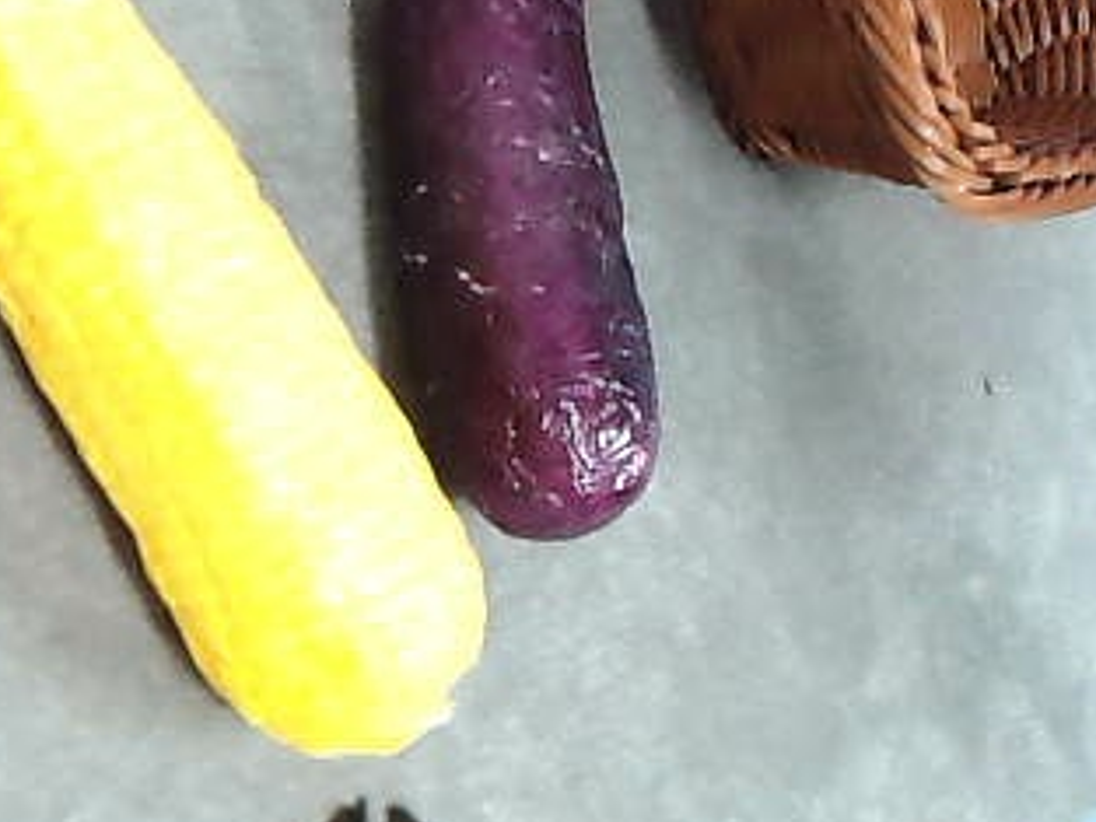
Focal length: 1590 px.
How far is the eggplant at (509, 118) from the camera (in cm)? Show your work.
Real size ≈ 3.7 cm
Edge pixels: (386, 138), (593, 105)
Size in pixels = √((593 - 386)² + (138 - 105)²) = 210 px
Distance = focal length · real size / size in pixels = 1590 · 3.7 / 210 = 28.0 cm
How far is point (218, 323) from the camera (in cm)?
21.2
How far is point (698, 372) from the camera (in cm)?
35.0
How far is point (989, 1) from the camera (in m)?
0.436
